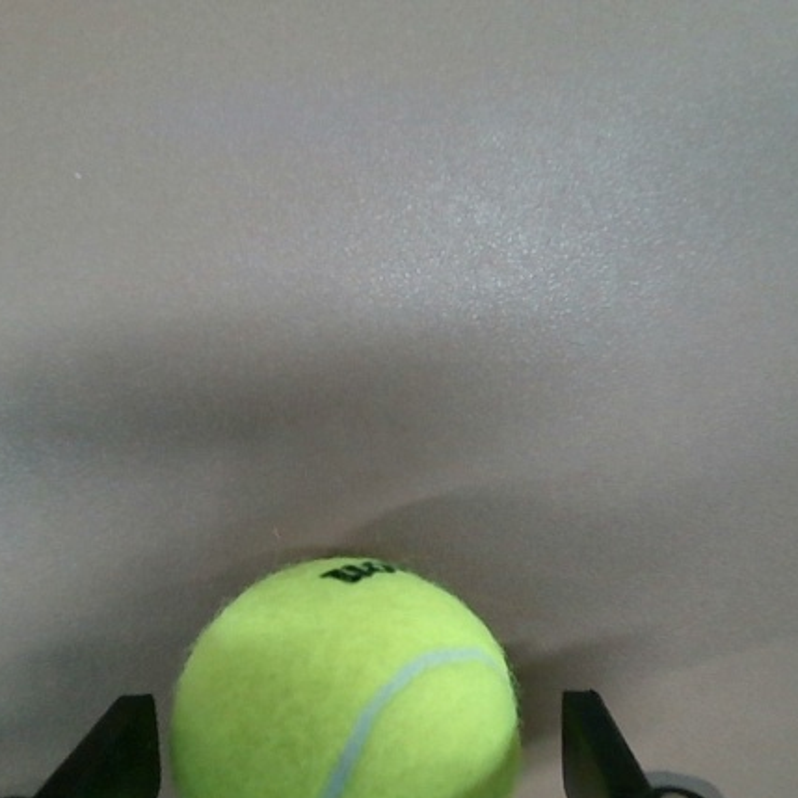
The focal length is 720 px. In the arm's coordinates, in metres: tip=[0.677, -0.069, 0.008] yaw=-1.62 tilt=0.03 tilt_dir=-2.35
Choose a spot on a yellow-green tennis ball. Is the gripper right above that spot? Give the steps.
Yellow-green tennis ball: pixel (348, 744)
Spot straight below the gripper: (360, 711)
Gap right in the picture ≈ 0.000 m
Gap up in the picture ≈ 0.017 m (measured in the arm's xy plane; from this camera angle, the point appears below the landing spot)
Picture right, in the arm's axes = (cos(yaw), sin(yaw)) = (cos(-1.62), sin(-1.62)) = (-0.049, -0.999)
Picture up, in the arm's axes = (-sin(yaw), cos(yaw)) = (0.999, -0.049)
Move = gap right × picture right + gap up × picture up = 0.000 × (-0.049, -0.999) + 0.017 × (0.999, -0.049) = (0.017, -0.001) m
Goal = tip + move = (0.677, -0.069) + (0.017, -0.001) = (0.694, -0.070) m
Distance to move = √(0.017² + (-0.001)²) = 0.017 m
Lined up (within 0.02 m)? 0.017 < 0.02, so yes
